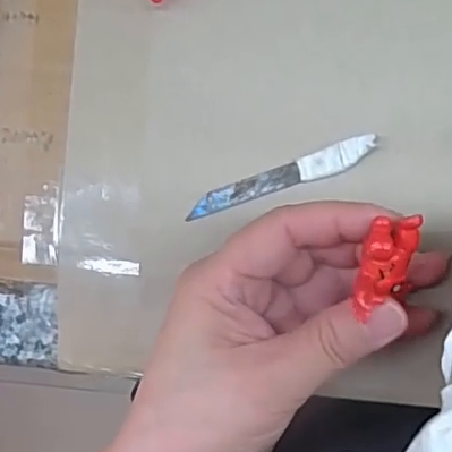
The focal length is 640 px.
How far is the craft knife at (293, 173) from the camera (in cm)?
26.5
